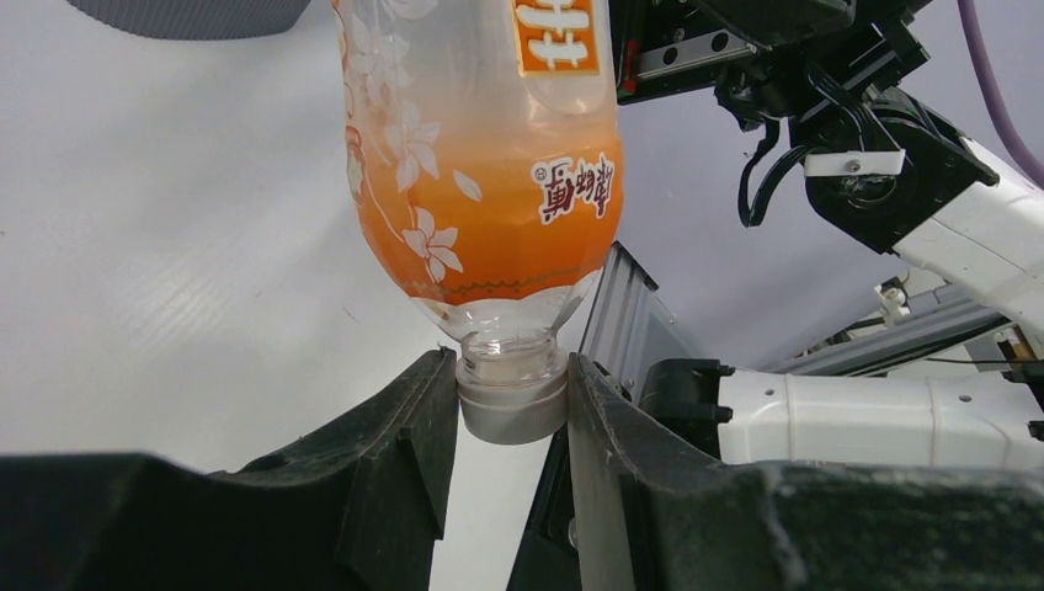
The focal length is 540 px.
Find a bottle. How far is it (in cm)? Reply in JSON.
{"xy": [484, 140], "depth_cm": 11.5}
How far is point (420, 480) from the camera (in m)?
0.098
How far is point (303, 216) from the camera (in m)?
0.409
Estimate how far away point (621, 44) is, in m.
0.210
